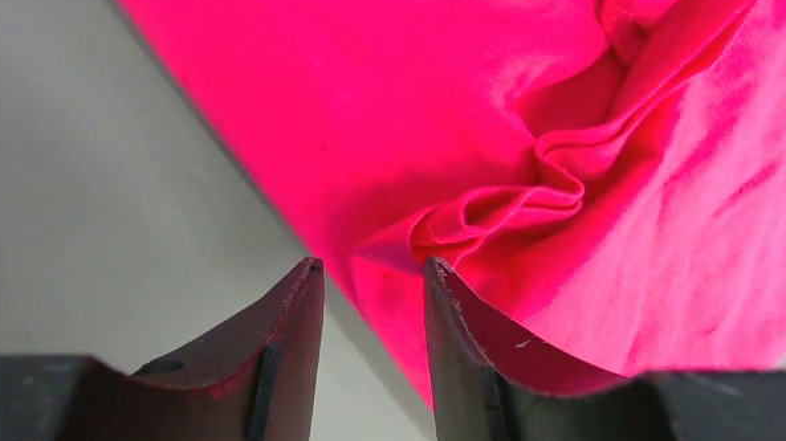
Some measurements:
end effector approach distance the pink t-shirt at (495, 204) - 22 millimeters
the pink t-shirt at (495, 204) sideways correction - 38 millimeters right
